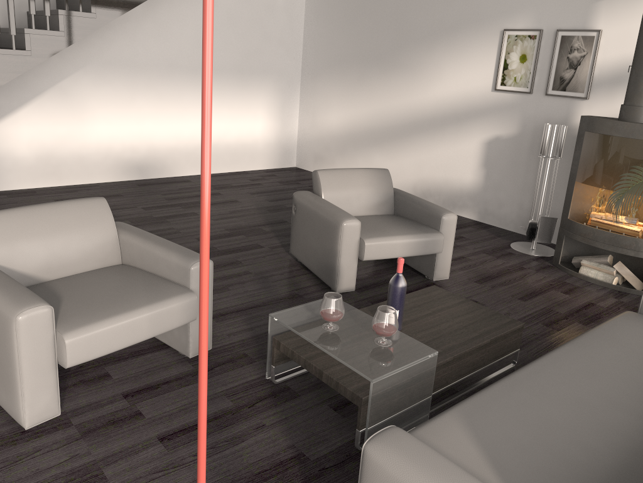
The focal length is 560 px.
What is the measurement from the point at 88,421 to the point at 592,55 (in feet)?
15.4

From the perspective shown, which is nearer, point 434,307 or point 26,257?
point 26,257

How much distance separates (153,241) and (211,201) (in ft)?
9.95

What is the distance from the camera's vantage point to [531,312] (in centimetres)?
370

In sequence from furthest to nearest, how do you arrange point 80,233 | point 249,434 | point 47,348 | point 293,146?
point 293,146, point 80,233, point 249,434, point 47,348

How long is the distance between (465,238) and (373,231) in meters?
1.77

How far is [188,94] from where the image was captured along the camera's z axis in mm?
6765

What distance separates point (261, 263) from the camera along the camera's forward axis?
4.21 m

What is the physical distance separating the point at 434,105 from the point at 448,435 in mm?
4887

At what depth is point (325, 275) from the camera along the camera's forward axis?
3.80 meters

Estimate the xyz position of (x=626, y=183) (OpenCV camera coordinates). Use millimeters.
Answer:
(2213, -260, 4030)

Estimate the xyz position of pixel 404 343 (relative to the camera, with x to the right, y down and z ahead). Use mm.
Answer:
(361, 534, 2416)

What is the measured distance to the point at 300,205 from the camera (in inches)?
162

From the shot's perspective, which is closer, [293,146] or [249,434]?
[249,434]

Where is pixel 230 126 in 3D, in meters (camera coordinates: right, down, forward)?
(-1.18, -1.22, 7.26)

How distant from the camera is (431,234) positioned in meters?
3.84

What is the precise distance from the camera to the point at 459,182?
5.99 meters

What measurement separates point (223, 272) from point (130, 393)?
1546mm

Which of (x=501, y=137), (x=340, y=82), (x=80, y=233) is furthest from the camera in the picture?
(x=340, y=82)

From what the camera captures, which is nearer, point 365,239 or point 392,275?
point 365,239

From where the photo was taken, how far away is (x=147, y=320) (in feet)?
7.93

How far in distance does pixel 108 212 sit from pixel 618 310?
11.0ft

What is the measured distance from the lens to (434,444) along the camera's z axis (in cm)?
167
